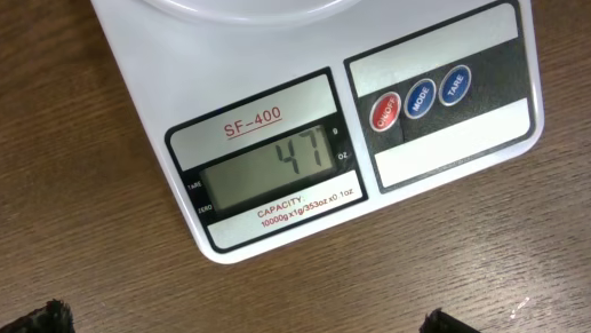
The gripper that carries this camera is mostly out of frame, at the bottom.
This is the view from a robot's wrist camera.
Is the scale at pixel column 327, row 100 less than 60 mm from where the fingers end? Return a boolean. False
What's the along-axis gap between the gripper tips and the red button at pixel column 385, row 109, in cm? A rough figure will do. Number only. 8
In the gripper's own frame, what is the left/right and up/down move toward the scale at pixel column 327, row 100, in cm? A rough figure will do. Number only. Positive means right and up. (3, 4)
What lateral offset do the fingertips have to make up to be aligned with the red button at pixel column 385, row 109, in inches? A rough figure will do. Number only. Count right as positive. 2
